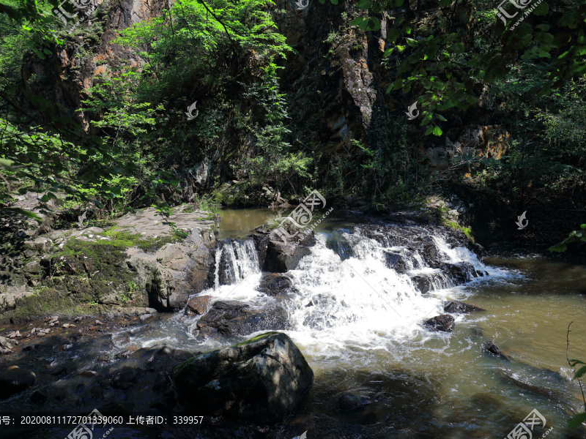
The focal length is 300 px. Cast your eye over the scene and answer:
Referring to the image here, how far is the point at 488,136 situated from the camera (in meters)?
13.3

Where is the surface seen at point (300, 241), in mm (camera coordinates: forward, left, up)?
(9216, -245, -678)

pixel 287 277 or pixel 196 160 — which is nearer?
pixel 287 277

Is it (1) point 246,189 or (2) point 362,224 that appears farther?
(1) point 246,189

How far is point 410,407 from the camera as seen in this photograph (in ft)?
13.9

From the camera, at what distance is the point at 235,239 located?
9.29 m

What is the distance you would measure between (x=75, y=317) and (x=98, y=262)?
1223 mm

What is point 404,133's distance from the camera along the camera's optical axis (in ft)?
46.6

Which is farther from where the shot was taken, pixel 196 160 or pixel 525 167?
pixel 196 160

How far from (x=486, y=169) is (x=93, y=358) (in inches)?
563

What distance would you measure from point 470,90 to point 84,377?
245 inches

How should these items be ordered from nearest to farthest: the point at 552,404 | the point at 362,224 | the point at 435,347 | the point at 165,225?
the point at 552,404
the point at 435,347
the point at 165,225
the point at 362,224

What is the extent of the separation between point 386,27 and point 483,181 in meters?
9.11

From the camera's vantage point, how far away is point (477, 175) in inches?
509

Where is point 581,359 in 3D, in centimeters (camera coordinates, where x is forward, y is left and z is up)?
(487, -477, -232)

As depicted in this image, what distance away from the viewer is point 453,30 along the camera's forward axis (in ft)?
43.3

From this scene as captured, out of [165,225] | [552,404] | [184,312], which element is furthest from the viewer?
[165,225]

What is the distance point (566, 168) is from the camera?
9.40 meters

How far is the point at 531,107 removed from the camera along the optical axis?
11.2 meters

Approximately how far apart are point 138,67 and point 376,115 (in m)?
11.7

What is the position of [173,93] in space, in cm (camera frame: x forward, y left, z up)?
(1516, 585, 619)

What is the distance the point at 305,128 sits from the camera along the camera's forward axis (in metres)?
16.0

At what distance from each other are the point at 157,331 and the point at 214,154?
10915mm
